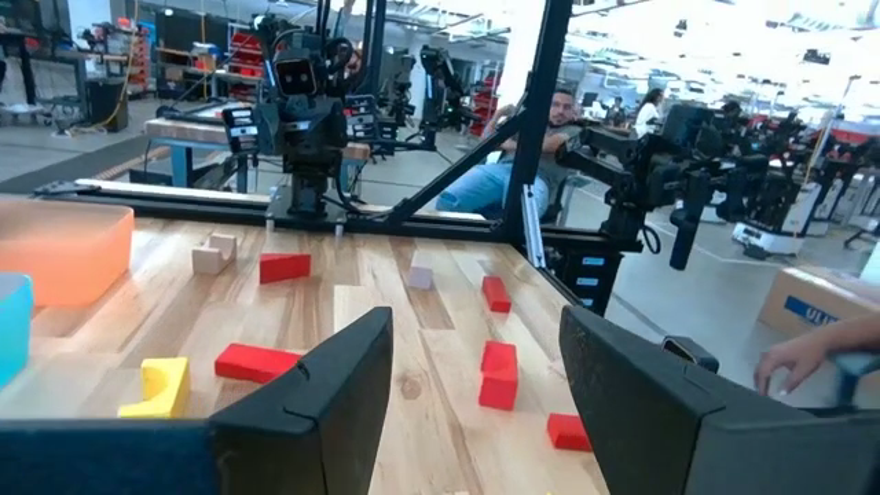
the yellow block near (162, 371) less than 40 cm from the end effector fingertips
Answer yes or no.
yes
